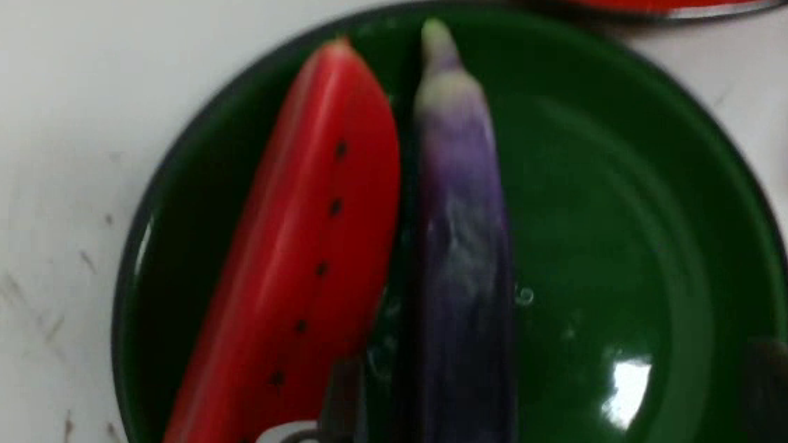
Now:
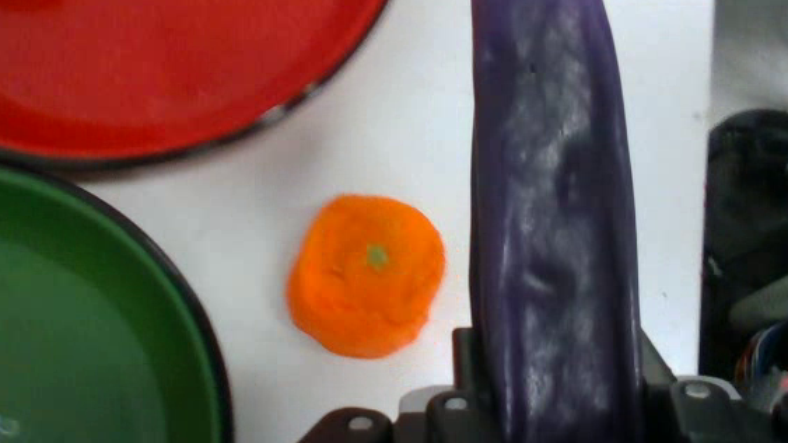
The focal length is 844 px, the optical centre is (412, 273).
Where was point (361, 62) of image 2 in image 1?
out of view
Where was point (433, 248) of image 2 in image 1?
out of view
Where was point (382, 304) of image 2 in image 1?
out of view
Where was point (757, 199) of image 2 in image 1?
out of view
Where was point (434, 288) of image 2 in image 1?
out of view
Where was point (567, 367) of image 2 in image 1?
out of view
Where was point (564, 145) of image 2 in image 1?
out of view
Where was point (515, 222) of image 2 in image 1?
out of view
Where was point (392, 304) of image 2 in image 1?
out of view
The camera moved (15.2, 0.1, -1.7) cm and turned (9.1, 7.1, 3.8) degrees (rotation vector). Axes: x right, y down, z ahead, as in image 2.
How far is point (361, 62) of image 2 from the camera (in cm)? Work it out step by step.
Match in image 1: out of view, so can't triangulate
Depth by eye ~ 37.4 cm
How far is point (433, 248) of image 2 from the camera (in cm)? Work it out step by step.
Match in image 1: out of view, so can't triangulate
Depth by eye ~ 30.4 cm
